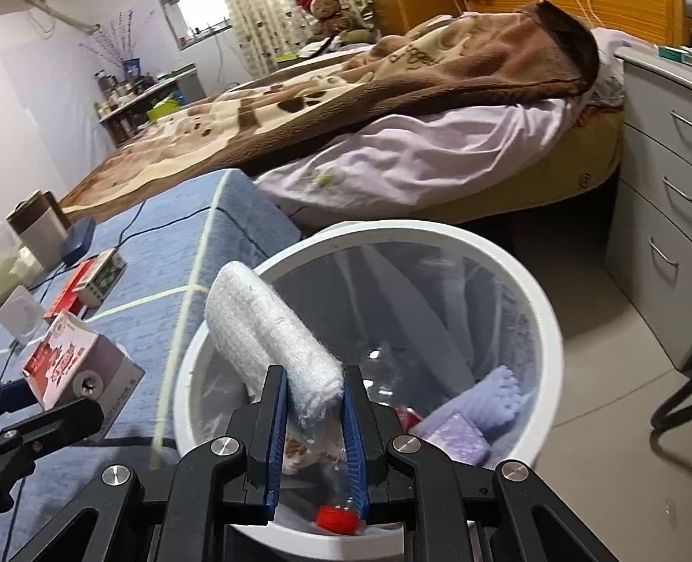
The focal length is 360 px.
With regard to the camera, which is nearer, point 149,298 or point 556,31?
point 149,298

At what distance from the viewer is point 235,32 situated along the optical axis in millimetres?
2088

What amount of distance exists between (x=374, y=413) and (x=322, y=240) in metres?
0.210

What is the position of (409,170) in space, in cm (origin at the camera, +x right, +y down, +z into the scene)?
(11.1, -18.8, 58.4)

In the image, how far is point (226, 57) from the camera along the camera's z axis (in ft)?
7.403

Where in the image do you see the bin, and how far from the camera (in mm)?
[543,323], 177 mm

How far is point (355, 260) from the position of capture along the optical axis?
298mm

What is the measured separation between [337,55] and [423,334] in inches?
58.59

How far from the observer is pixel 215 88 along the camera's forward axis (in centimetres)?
238.9

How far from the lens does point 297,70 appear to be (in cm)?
143.3

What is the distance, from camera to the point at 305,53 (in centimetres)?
206.2

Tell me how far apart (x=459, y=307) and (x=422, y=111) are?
476 mm

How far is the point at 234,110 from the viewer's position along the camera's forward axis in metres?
1.075

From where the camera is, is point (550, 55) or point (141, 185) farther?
point (141, 185)

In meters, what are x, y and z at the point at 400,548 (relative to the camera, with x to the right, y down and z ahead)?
(0.026, 0.109, 0.115)

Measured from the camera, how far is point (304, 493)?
229 mm

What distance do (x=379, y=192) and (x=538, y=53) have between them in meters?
0.491

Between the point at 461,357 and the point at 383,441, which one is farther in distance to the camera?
the point at 461,357

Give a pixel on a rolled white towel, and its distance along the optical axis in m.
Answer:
(268,336), 0.130 m
